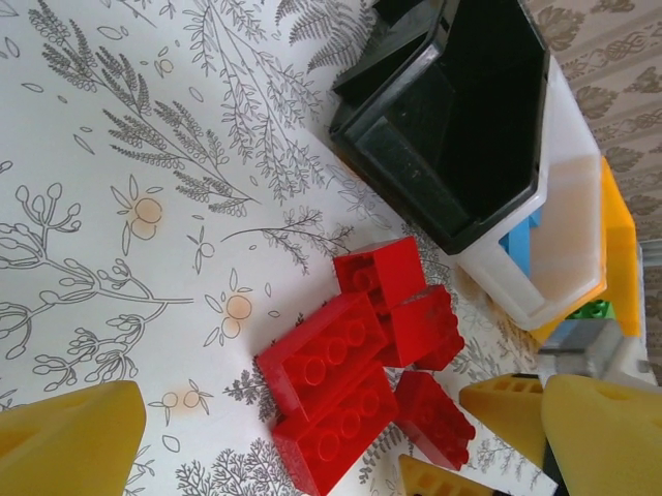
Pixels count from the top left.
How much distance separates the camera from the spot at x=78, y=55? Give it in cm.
15.5 centimeters or so.
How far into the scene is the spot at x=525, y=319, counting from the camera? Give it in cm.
I'd say 31.7 centimeters.
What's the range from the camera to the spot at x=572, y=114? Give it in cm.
I'd say 33.5 centimeters.
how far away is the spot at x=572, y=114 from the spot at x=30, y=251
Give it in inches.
The distance is about 15.0 inches.
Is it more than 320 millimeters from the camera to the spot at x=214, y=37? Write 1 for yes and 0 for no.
0
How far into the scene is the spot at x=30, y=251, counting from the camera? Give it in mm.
The camera is 136 millimeters from the spot at x=30, y=251.
